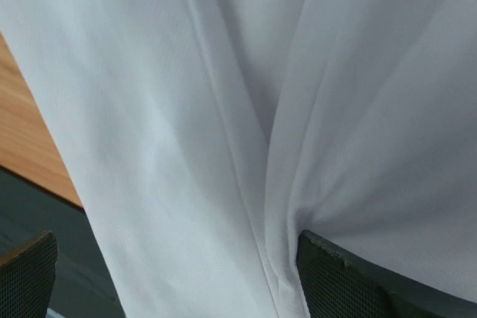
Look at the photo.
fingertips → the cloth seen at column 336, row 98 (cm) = 7
